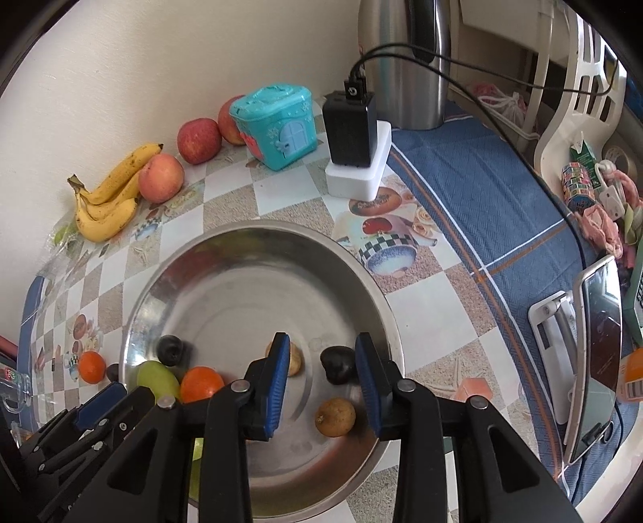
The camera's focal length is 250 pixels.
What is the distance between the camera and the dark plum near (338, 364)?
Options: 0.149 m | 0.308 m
0.149 m
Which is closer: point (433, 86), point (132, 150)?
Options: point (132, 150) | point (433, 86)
point (433, 86)
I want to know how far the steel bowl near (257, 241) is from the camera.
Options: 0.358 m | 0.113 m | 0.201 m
0.201 m
